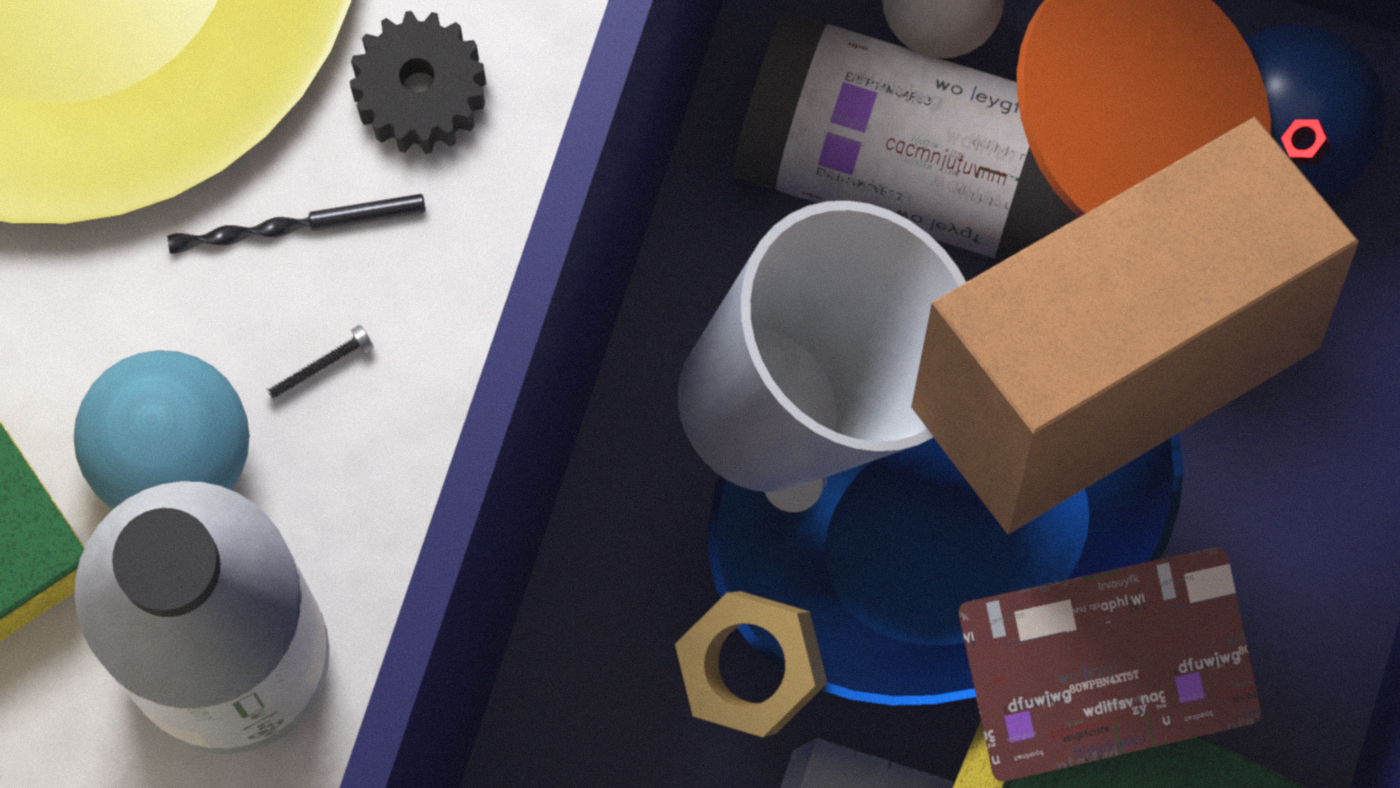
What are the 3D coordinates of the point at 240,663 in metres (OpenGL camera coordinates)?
(-0.137, -0.080, -1.314)

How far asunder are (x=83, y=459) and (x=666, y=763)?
0.213 metres

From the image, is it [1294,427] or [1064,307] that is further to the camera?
[1294,427]

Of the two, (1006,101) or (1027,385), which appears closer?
(1027,385)

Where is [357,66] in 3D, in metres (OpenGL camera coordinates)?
(-0.114, 0.109, -1.471)

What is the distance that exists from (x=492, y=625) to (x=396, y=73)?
8.13 inches

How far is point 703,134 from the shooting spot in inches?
58.30

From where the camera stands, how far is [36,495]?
1.423 metres

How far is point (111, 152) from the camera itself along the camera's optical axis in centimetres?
147.0

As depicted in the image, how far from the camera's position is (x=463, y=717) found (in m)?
1.374

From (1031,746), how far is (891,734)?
0.140 m

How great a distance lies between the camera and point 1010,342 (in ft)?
4.089

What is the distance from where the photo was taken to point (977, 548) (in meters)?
1.373

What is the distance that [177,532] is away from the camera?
1.274m

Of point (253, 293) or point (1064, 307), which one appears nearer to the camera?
point (1064, 307)

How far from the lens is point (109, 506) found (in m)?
1.427

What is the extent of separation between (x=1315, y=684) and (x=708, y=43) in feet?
0.965
